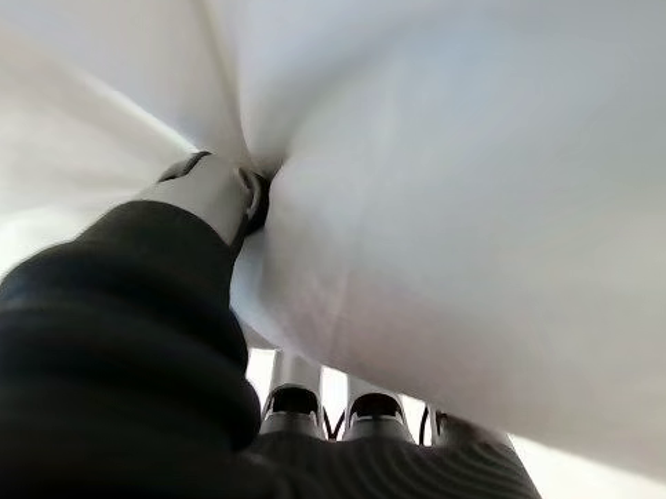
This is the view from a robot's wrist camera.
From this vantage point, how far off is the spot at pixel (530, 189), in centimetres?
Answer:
Around 11.3 centimetres.
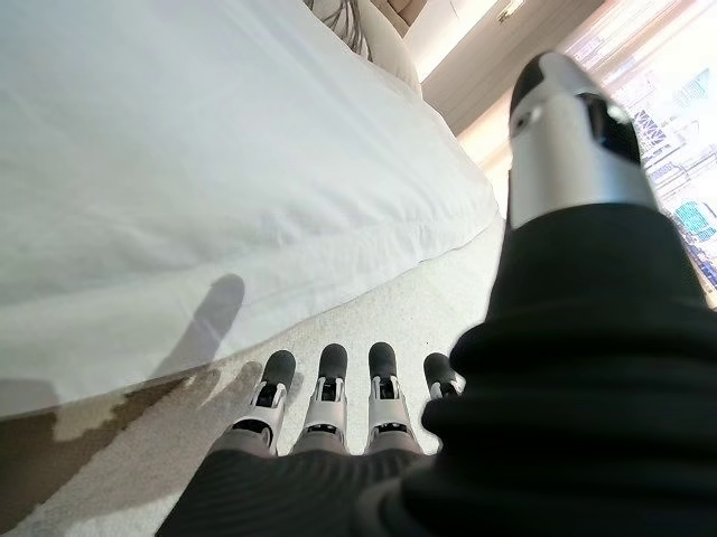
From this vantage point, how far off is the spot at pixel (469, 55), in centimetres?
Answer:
Around 216.9 centimetres.
